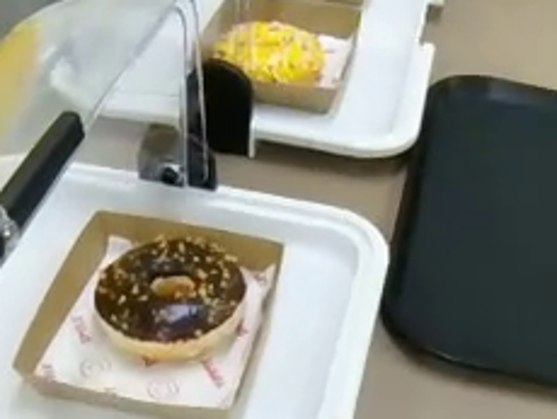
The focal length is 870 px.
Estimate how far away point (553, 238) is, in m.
0.619
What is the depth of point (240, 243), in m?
0.569
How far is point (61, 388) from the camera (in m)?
0.495
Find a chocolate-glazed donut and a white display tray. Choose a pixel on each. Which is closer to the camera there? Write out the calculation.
Chocolate-glazed donut: pixel (165, 299), depth ≈ 51.8 cm
White display tray: pixel (376, 117), depth ≈ 70.8 cm
Comparison: 51.8 < 70.8
Answer: chocolate-glazed donut
